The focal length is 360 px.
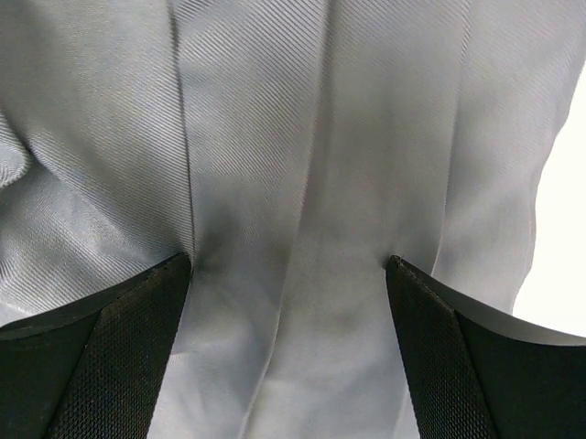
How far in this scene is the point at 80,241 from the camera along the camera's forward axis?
129 mm

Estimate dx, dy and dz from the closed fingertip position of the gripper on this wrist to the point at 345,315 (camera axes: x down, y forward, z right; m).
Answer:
(0.024, 0.010, 0.026)

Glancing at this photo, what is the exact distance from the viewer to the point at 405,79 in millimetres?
123

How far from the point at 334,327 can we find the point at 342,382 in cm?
3.9

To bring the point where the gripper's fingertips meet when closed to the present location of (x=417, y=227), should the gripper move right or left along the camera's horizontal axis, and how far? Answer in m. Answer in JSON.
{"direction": "right", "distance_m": 0.053}

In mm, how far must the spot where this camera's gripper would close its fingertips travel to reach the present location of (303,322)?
29

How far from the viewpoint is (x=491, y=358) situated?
0.07m

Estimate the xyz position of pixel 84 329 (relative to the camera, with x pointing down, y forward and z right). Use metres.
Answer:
(0.025, 0.078, -0.048)

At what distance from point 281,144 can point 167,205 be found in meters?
0.05

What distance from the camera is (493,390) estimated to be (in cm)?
6.6

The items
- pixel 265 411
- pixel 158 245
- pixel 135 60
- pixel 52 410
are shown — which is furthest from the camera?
pixel 265 411

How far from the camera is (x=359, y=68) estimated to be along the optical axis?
0.12 m

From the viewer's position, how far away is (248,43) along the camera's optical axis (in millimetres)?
107

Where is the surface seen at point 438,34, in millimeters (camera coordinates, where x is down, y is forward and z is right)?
(-60, 116, 45)

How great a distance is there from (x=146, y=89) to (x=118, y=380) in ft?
0.28

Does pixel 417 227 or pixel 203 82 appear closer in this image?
pixel 203 82

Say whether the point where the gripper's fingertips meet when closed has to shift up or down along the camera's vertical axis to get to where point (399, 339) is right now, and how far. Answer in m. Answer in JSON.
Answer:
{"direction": "down", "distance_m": 0.025}

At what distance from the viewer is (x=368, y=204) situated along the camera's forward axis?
0.14 meters

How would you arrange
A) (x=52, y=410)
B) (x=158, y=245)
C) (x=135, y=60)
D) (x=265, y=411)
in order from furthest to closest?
(x=265, y=411) > (x=158, y=245) > (x=135, y=60) > (x=52, y=410)

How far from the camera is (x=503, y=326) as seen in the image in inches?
2.99

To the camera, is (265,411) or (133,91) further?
(265,411)

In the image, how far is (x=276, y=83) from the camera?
0.11 meters

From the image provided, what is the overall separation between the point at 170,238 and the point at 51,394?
0.235 ft

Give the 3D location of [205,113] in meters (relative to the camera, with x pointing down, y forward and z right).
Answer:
(-0.033, 0.115, -0.031)

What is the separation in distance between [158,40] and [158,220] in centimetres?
6.0

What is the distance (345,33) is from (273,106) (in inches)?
1.26

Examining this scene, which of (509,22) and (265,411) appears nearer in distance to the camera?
(509,22)
